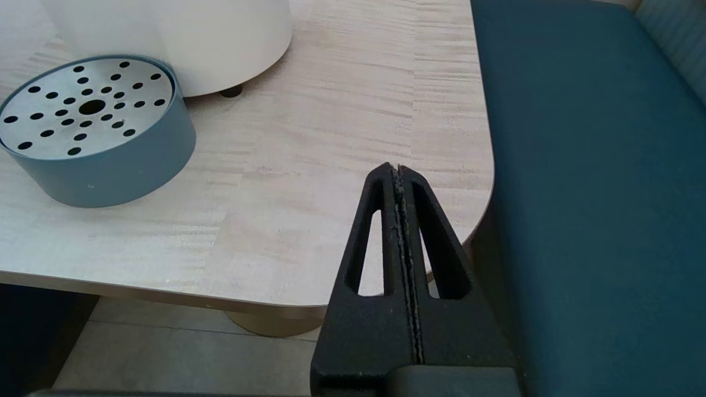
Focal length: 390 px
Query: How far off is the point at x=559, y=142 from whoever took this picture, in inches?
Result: 29.6 inches
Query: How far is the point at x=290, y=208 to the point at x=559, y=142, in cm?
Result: 65.2 centimeters
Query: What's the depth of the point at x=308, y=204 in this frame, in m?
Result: 0.292 meters
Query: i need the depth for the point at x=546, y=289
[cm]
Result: 56.1 centimeters
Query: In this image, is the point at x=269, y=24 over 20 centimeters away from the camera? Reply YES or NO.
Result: YES
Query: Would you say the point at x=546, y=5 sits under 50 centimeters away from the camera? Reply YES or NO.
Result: NO
